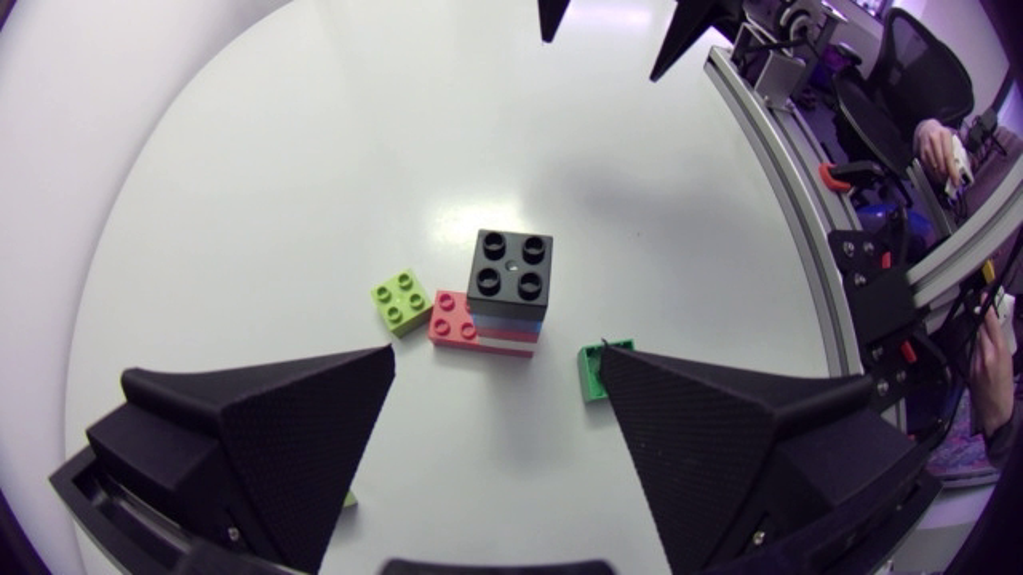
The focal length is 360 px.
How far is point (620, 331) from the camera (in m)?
0.224
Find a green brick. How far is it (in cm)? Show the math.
Location: (403, 302)
Endpoints: (390, 280), (416, 326)
Span in pixels = sqrt((416 - 390)^2 + (326 - 280)^2) = 53 px
Real span ≈ 3.3 cm
Depth = focal length * real span / span in pixels = 360 * 3.3 / 53 = 22.4 cm
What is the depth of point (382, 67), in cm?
37.0
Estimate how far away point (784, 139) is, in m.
0.255
